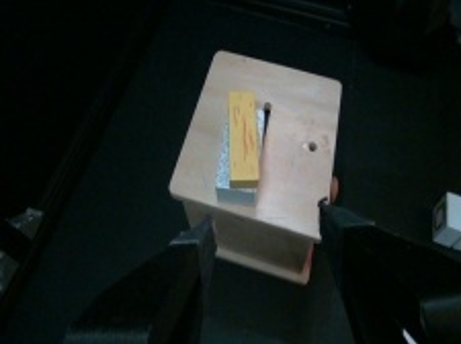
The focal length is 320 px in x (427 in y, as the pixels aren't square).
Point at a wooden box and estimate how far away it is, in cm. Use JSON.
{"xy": [287, 166], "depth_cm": 31.4}
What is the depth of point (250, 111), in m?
0.298
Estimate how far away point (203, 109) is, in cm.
34.3
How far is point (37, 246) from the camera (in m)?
0.390
